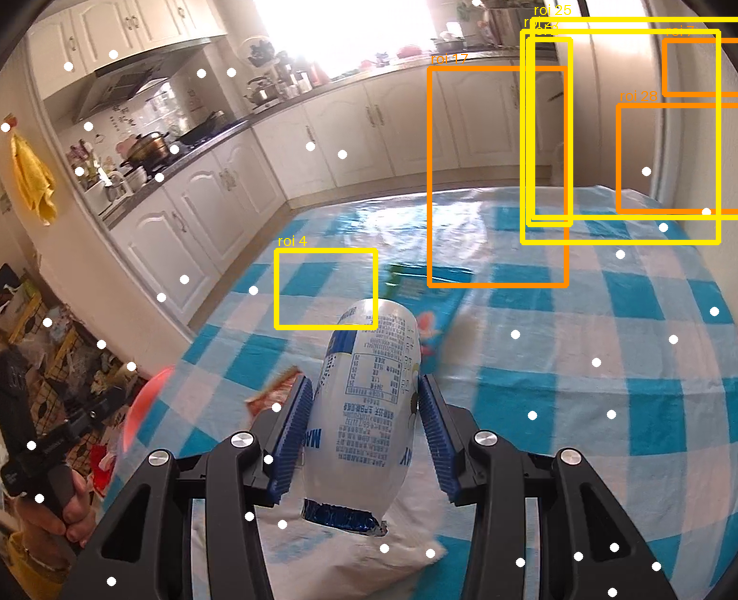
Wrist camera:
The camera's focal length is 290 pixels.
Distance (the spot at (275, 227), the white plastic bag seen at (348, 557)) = 205.7 cm
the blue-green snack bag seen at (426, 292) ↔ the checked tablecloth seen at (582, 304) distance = 13.4 cm
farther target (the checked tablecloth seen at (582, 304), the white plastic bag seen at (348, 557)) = The checked tablecloth
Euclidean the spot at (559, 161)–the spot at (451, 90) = 66.2 cm
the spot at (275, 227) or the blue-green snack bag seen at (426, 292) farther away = The spot at (275, 227)
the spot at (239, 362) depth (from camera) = 26.6 cm
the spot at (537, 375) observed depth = 17.0 cm
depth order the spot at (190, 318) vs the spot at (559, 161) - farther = The spot at (190, 318)
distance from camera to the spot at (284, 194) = 201.8 cm
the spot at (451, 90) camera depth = 122.1 cm
